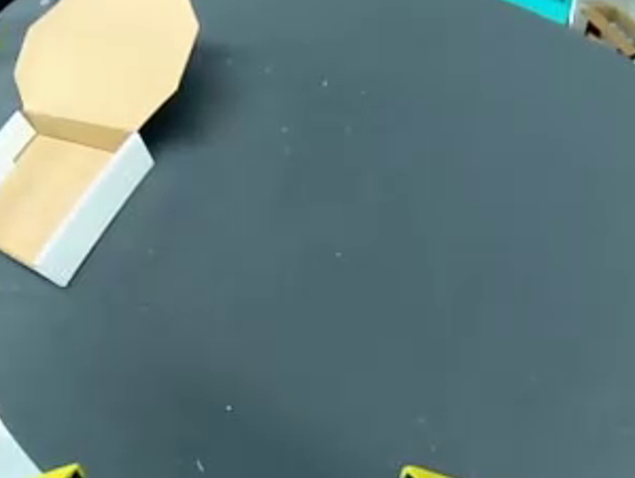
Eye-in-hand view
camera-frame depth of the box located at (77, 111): 38.1 cm.
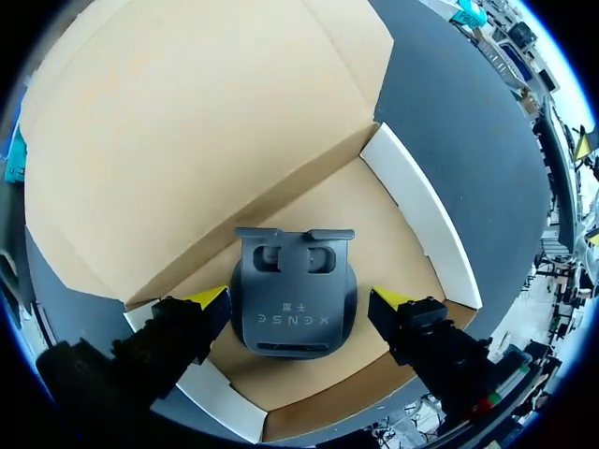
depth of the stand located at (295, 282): 9.6 cm.
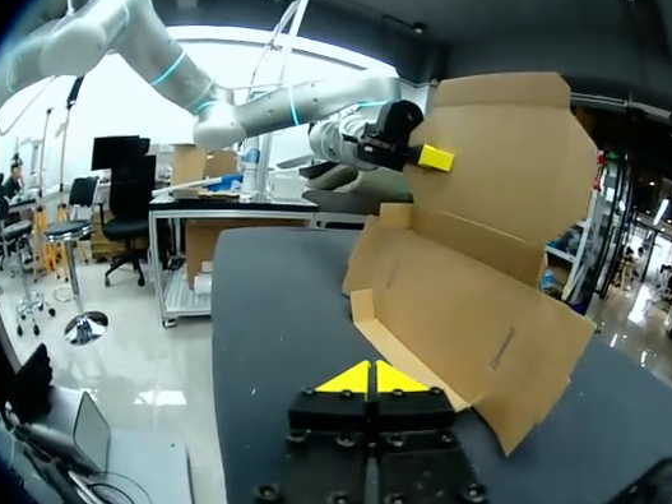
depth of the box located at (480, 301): 23.7 cm.
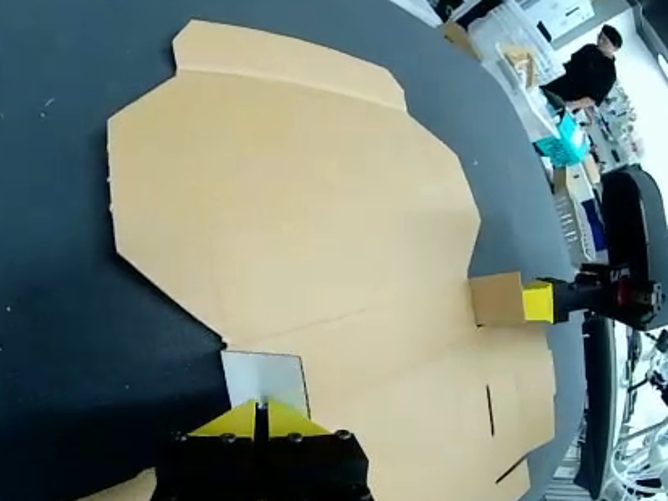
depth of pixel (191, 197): 13.2 cm.
